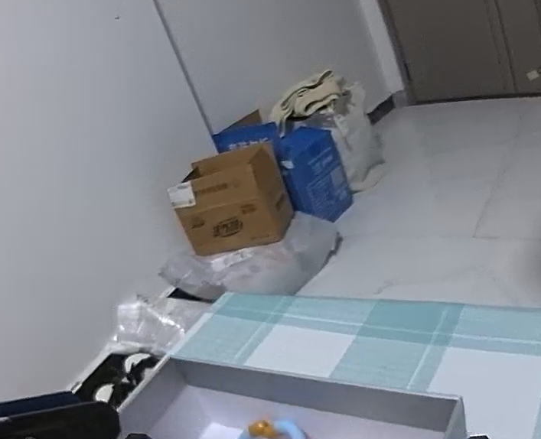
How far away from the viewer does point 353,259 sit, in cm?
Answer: 126.0 centimetres.
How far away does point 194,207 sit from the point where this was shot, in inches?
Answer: The camera is 48.7 inches from point 194,207.
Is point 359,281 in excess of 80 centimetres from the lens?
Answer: Yes.
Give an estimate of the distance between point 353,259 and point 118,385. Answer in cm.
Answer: 68.9 centimetres
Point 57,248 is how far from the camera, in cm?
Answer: Somewhere near 106.5 centimetres.
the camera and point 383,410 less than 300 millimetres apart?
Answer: Yes.
